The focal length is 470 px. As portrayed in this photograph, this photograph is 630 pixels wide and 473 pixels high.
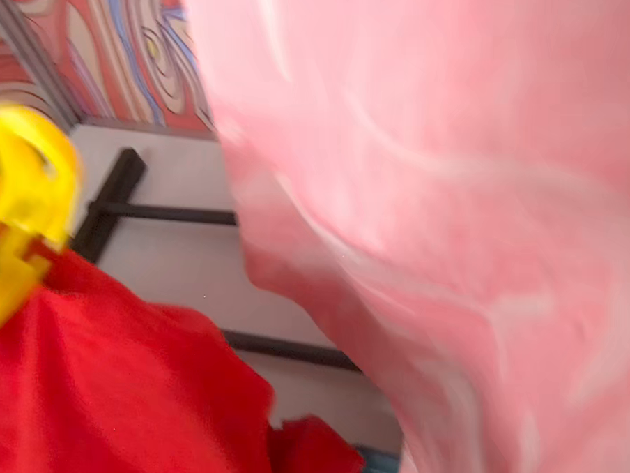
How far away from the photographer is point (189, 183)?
0.72 meters

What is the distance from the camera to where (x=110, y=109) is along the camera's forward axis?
86.1 cm

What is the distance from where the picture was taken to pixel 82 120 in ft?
2.94

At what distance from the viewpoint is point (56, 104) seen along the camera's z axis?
2.816 feet

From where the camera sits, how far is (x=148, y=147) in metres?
0.79

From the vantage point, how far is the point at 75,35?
754mm

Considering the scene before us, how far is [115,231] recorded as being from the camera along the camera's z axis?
685 millimetres

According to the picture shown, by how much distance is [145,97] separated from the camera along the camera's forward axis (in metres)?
0.81

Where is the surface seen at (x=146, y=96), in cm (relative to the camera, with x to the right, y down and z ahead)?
(-30.4, -23.0, 80.3)

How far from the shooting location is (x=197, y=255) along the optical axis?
631 millimetres
